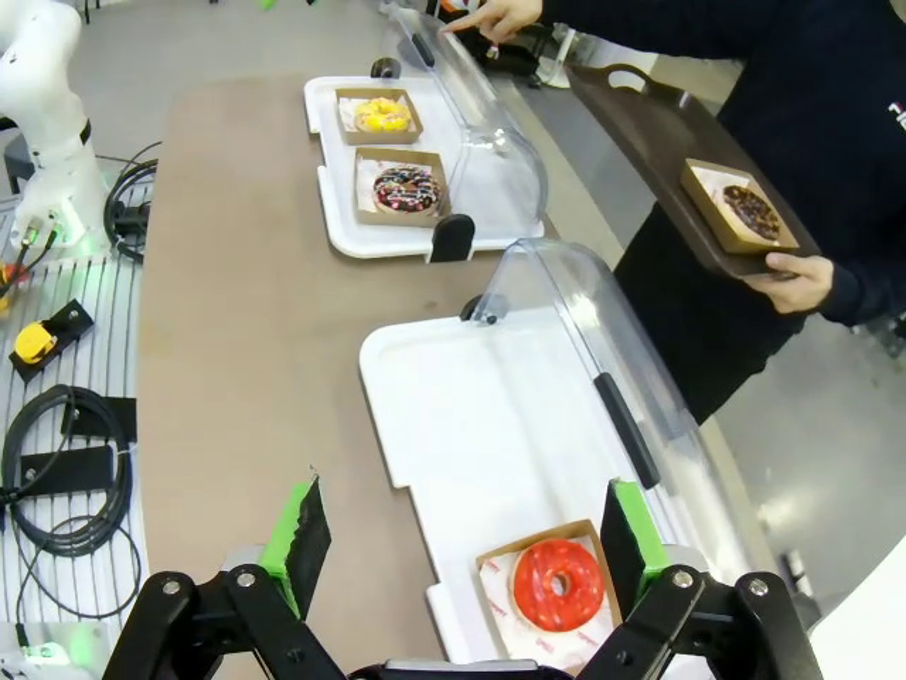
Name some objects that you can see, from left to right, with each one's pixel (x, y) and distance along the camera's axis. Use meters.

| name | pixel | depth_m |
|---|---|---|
| yellow emergency stop button | [33, 343] | 0.573 |
| brown cardboard box | [354, 138] | 0.750 |
| yellow frosted donut | [378, 114] | 0.780 |
| chocolate donut with sprinkles | [402, 189] | 0.679 |
| brown cardboard box | [433, 160] | 0.744 |
| clear plastic cover | [497, 176] | 0.634 |
| white tray | [500, 221] | 0.700 |
| white tray | [500, 434] | 0.554 |
| red frosted donut | [558, 585] | 0.450 |
| clear plastic cover | [568, 285] | 0.448 |
| brown cardboard box | [579, 529] | 0.484 |

